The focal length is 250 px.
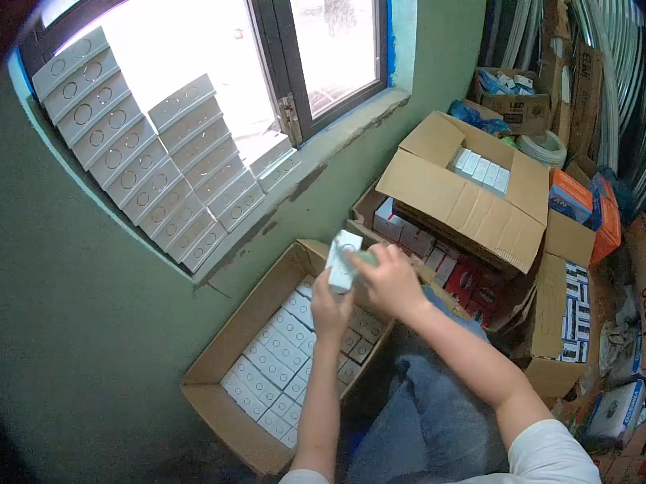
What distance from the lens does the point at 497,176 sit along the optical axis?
2.221 ft

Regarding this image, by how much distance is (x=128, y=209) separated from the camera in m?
0.269

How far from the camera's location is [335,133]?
583 mm

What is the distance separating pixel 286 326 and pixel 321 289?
0.326 m

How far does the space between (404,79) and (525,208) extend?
548 mm

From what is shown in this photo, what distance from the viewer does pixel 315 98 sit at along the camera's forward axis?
105.0cm

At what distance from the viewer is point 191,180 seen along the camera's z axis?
1.156ft

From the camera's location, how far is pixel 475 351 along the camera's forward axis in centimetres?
26.5

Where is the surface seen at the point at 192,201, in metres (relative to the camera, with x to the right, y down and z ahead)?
(-0.218, -0.067, 0.369)

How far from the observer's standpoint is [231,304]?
1.728 ft

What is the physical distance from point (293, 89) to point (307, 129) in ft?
0.415

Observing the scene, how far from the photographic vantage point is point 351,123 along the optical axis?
603 mm

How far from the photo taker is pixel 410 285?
37.4 centimetres

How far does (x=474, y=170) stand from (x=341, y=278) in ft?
2.092

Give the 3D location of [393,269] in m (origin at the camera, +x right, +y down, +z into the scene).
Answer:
(0.114, 0.044, 0.391)

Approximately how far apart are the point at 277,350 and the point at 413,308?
0.451m

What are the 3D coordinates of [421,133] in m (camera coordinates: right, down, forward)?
(0.297, -0.339, 0.673)

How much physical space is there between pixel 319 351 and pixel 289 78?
1.742ft
